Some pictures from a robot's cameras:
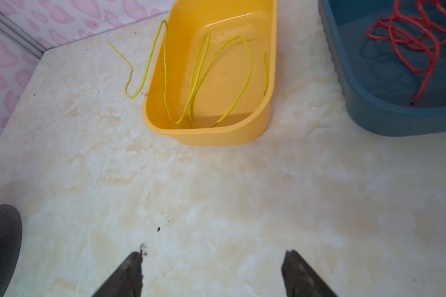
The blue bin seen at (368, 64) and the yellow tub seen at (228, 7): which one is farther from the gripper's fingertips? the yellow tub
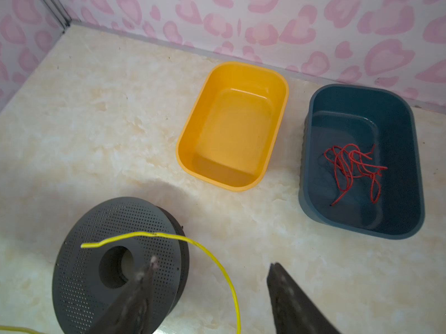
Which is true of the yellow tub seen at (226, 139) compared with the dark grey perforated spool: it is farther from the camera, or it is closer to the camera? farther
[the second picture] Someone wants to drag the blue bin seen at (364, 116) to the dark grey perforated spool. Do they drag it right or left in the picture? left
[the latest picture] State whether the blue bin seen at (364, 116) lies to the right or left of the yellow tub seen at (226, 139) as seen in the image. right
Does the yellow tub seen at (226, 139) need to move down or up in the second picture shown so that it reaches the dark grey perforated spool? down
